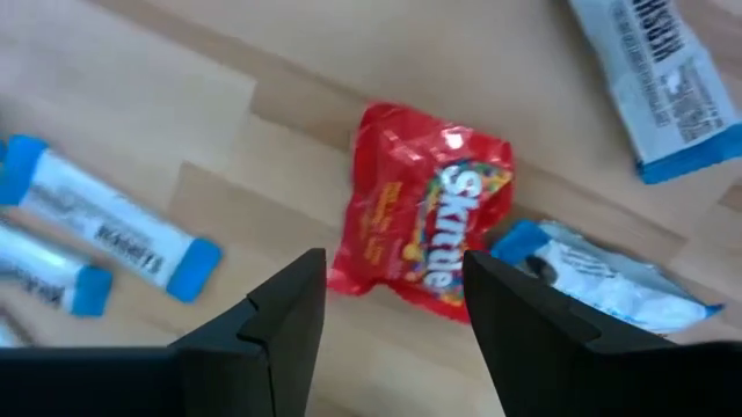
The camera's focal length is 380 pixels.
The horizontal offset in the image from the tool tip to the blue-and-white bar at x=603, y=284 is 7.9 cm right.
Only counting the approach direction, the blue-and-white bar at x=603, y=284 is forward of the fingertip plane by 2.8 cm.
